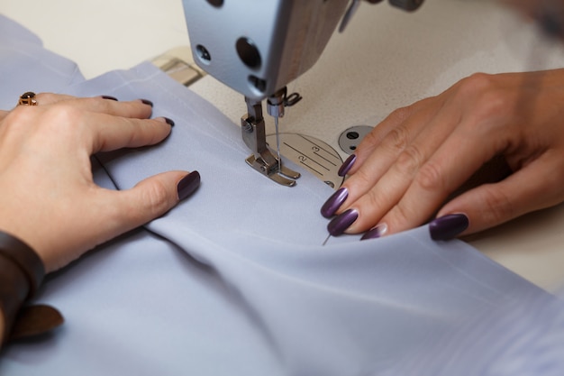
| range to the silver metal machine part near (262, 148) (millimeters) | 313 |
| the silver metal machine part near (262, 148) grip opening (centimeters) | 1.0 |
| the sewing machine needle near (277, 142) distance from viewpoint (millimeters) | 311 |
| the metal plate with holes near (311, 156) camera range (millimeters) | 333 |
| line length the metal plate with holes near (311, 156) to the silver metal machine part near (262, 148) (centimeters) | 2.9 |
